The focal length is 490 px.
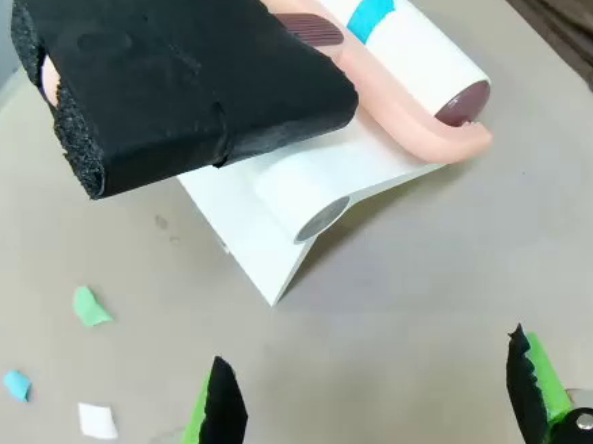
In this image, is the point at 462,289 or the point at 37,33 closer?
the point at 37,33

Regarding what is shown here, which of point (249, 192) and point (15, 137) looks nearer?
point (249, 192)

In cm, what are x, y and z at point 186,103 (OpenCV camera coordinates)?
(-2.7, -2.9, 11.5)

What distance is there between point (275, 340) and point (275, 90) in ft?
0.483

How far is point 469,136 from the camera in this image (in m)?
0.175

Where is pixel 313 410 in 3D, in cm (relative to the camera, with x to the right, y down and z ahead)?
(0.7, 9.5, 23.3)

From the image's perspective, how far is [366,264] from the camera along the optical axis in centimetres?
23.6

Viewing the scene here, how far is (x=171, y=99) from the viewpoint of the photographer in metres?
0.113

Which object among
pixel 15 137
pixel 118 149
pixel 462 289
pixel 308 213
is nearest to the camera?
pixel 118 149

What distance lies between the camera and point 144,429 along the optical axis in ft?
0.839

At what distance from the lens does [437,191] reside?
9.11 inches

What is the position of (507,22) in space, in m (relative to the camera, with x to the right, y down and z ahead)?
(0.111, -0.109, 0.232)

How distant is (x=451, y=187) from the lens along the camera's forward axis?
0.230 m

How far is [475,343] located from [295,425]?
9.9cm

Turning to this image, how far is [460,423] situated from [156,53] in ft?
0.676

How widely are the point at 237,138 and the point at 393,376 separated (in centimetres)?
15.4

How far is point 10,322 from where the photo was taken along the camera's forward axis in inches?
11.39

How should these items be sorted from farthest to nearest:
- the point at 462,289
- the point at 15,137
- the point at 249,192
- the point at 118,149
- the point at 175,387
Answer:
the point at 15,137
the point at 175,387
the point at 462,289
the point at 249,192
the point at 118,149

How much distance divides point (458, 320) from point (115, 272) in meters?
0.190

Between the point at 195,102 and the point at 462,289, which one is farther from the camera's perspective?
the point at 462,289

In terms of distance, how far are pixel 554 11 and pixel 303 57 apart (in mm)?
162

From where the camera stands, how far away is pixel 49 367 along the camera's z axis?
277 mm

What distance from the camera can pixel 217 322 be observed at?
0.252m
